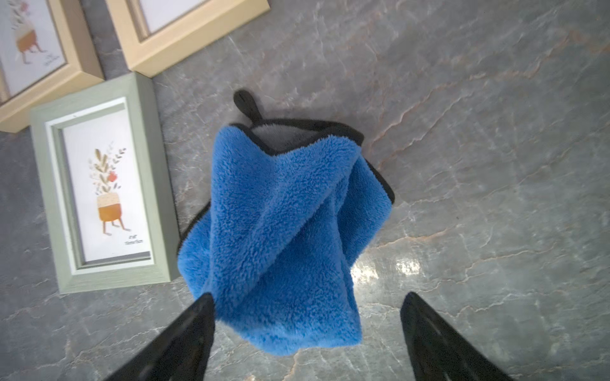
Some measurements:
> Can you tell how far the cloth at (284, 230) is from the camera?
Depth: 10.9 centimetres.
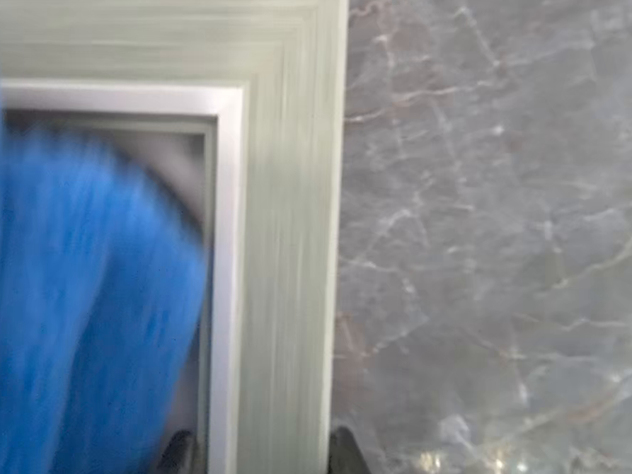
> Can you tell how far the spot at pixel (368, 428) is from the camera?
Depth: 10.5 centimetres.
